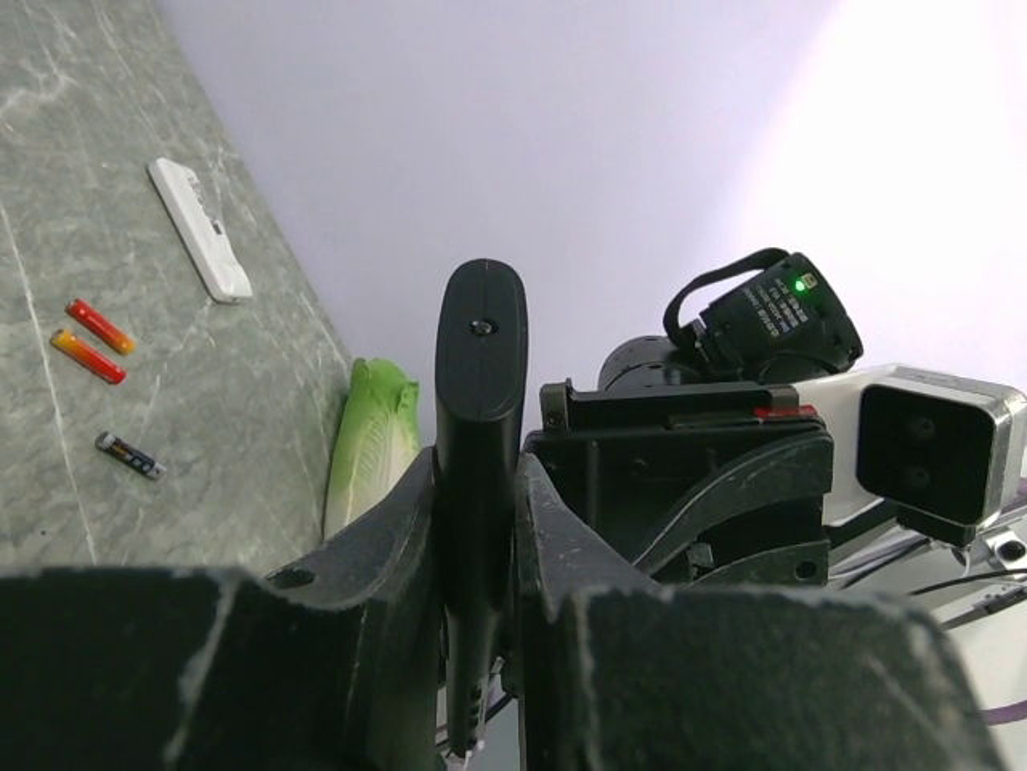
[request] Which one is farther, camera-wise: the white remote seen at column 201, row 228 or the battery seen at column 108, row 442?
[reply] The white remote.
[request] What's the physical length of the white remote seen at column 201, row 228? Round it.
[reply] 13 cm.
